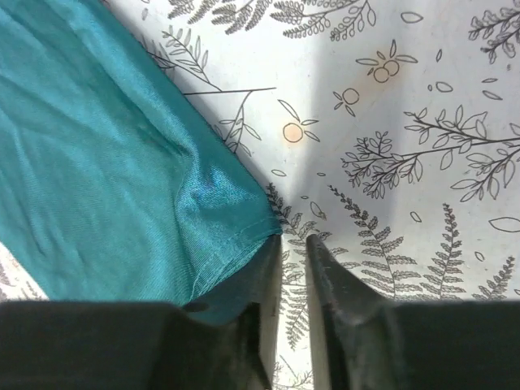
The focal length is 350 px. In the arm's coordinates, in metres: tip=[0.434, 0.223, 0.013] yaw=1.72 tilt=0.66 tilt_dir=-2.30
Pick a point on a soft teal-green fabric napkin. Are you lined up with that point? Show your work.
Soft teal-green fabric napkin: pixel (97, 175)
Going straight down, the gripper lands at: (301, 234)
Gap right in the image ≈ -0.130 m
Gap up in the image ≈ 0.010 m
Image right, in the arm's axes = (cos(yaw), sin(yaw)) = (cos(1.72), sin(1.72)) = (-0.149, 0.989)
Image up, in the arm's axes = (-sin(yaw), cos(yaw)) = (-0.989, -0.149)
Move = gap right · image right + gap up · image up = -0.130 · (-0.149, 0.989) + 0.010 · (-0.989, -0.149) = (0.009, -0.130) m
Goal = tip + move = (0.434, 0.223) + (0.009, -0.130) = (0.443, 0.093) m
Distance to move = √(0.009² + (-0.130)²) = 0.130 m
Lined up (within 0.02 m)? 0.130 ≥ 0.02, so no
